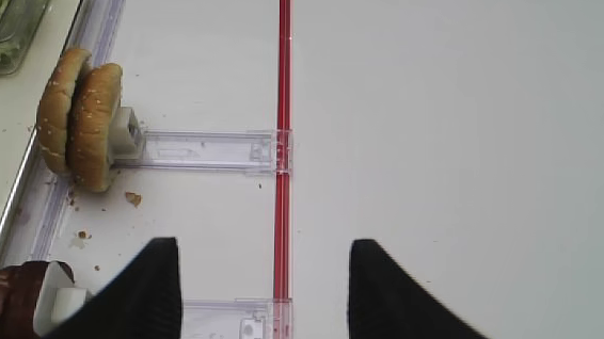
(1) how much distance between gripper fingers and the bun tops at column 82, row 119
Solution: 24.5 cm
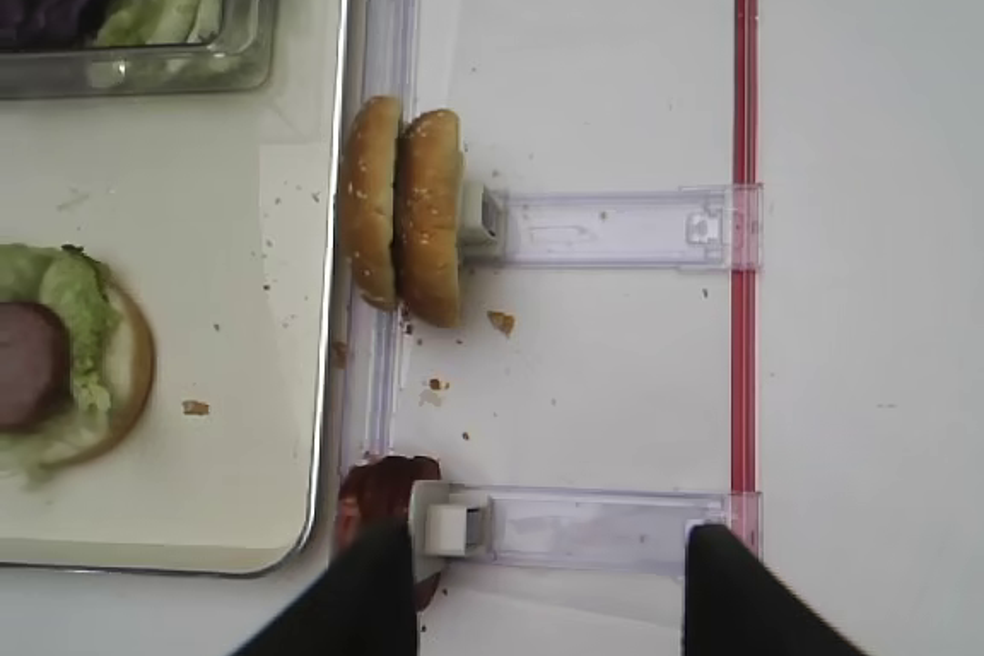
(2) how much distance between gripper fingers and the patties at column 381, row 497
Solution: 21.6 cm
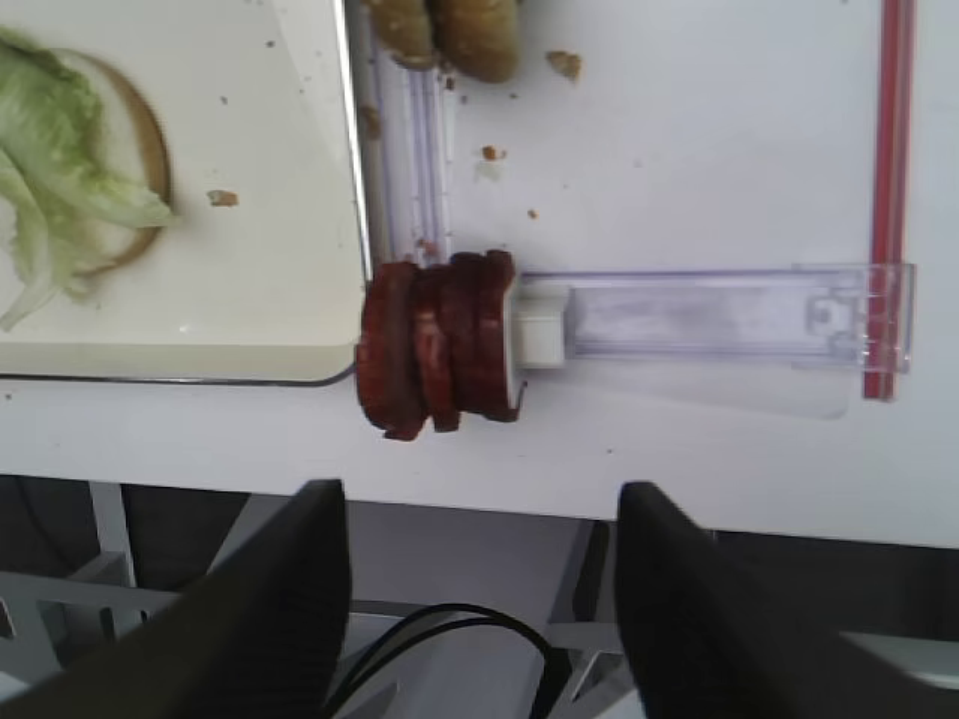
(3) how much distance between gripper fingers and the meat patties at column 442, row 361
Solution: 12.3 cm
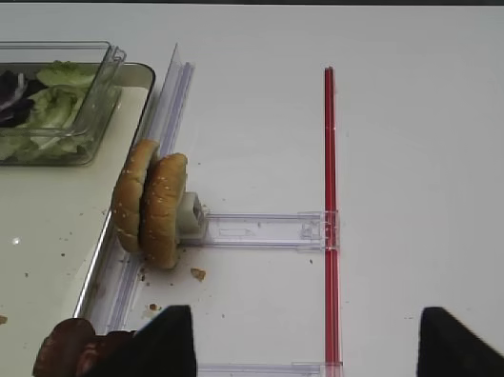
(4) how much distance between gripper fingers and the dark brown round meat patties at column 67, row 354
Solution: 21.4 cm
